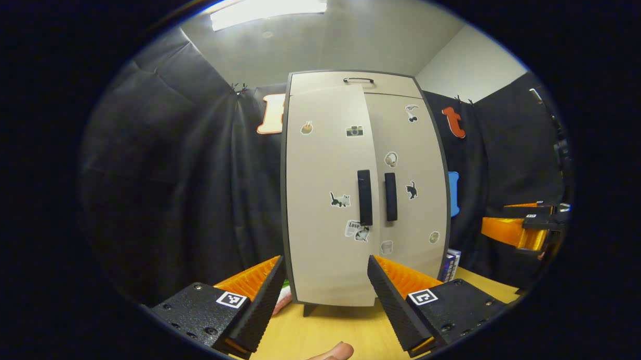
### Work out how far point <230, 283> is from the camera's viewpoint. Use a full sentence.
The distance between the camera and point <230, 283> comes out to 80mm.

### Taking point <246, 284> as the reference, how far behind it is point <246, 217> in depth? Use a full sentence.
The depth of point <246, 217> exceeds that of point <246, 284> by 691mm.

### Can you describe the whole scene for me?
A pale two-door cabinet covered in assorted stickers stands on a light yellowish surface, with dark cloth hanging on both sides. Black and orange gripper fingers with square printed markers reach in from the bottom, and a few colourful shapes hang beside the cabinet.

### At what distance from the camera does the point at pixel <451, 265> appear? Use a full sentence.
In camera coordinates, the point at pixel <451, 265> has a depth of 440mm.

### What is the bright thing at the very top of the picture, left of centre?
It is a bright white ceiling light.

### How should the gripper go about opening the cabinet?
Grip one of the upright black handles and pull it gently outward.

